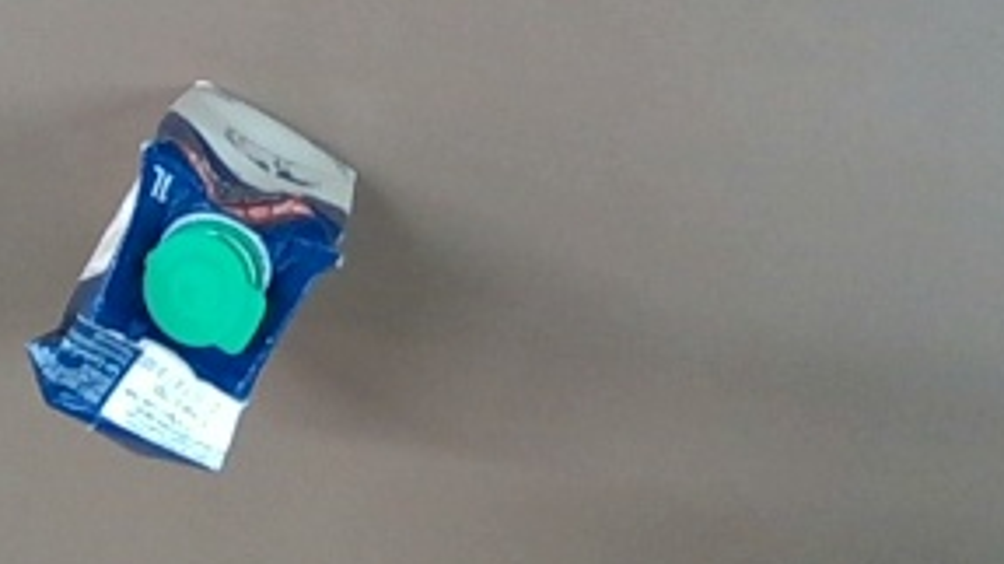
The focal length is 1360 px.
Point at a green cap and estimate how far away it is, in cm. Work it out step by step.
Pixel: (204, 278)
Opposite edges: (206, 215), (206, 345)
Apparent span = 345 - 215 = 130 px
Actual span ≈ 3.4 cm
Depth = focal length × actual span / apparent span = 1360 × 3.4 / 130 = 35.6 cm
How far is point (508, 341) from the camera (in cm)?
55.7
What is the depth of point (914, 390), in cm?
55.8
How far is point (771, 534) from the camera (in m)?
0.566
